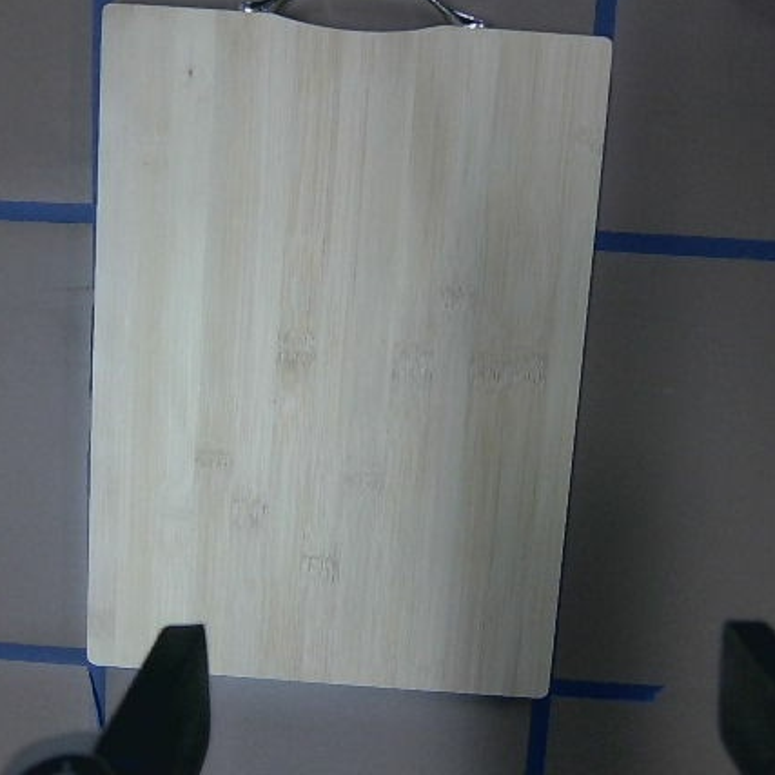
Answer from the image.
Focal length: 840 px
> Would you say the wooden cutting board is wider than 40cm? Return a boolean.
false
